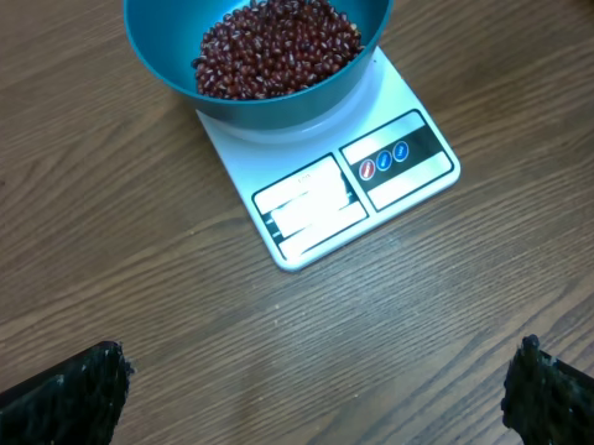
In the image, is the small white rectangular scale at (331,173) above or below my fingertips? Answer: above
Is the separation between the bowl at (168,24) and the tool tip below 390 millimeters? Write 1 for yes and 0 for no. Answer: 1
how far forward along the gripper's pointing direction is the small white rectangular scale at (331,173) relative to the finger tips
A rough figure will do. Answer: ~21 centimeters
